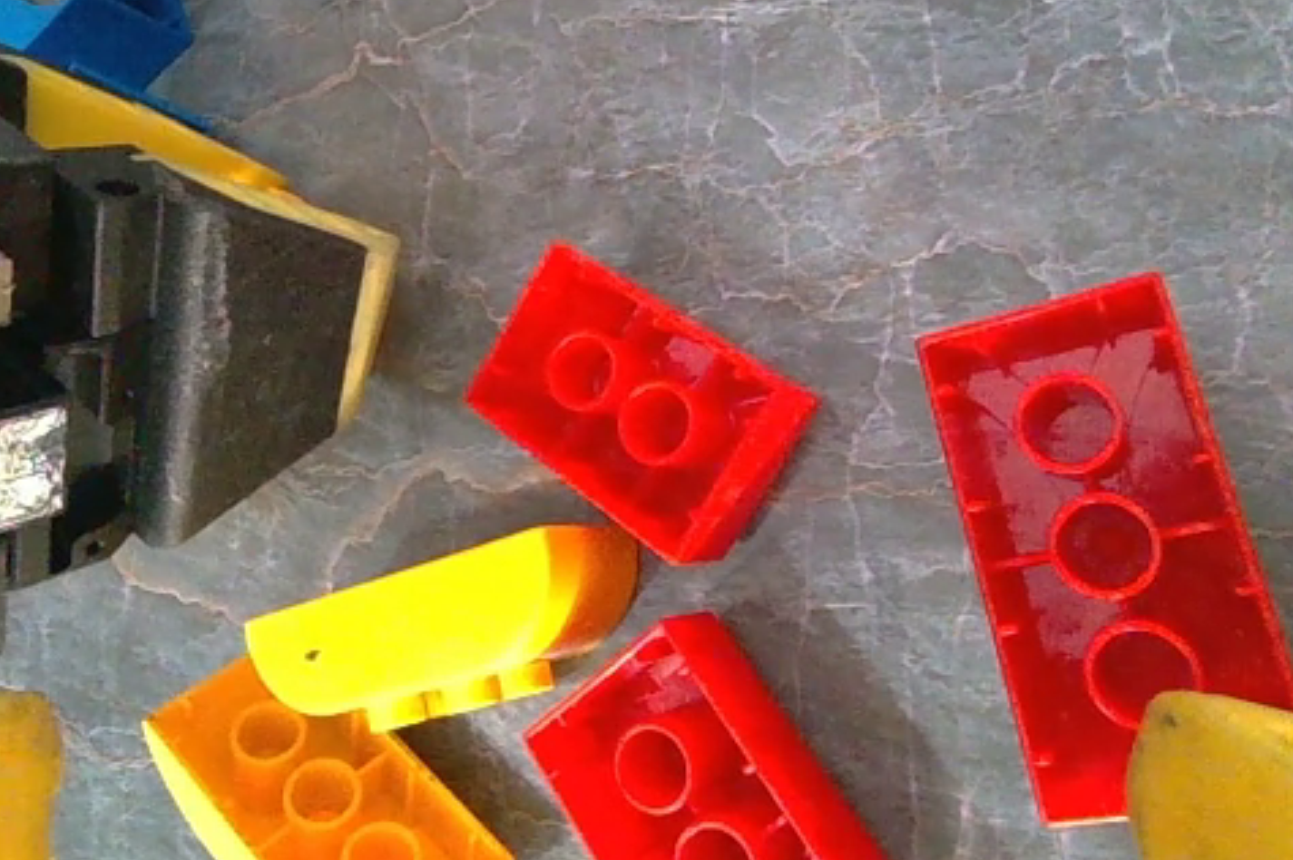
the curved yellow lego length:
0.064 m
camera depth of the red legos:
0.150 m
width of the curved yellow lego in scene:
0.025 m
